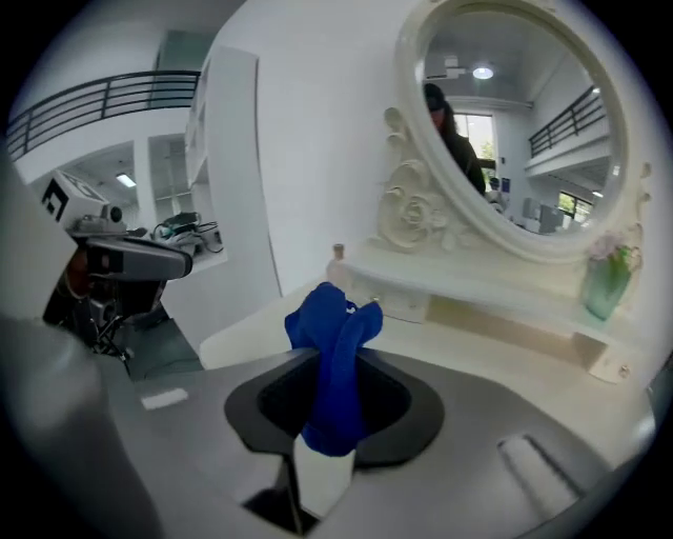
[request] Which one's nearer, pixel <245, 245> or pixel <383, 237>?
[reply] pixel <383, 237>
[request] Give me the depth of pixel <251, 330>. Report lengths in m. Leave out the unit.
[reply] 0.277
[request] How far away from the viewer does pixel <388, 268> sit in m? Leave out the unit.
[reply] 0.288
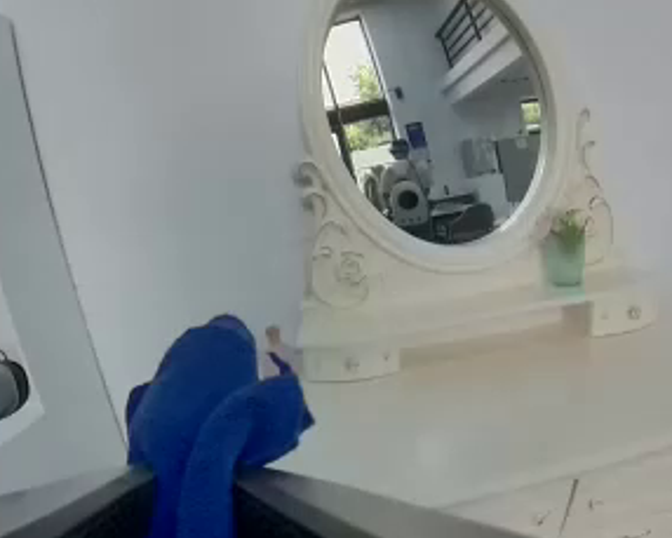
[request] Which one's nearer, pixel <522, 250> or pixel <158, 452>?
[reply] pixel <158, 452>
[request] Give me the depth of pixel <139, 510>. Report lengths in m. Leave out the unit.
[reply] 0.073
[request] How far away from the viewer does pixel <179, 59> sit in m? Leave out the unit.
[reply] 0.711
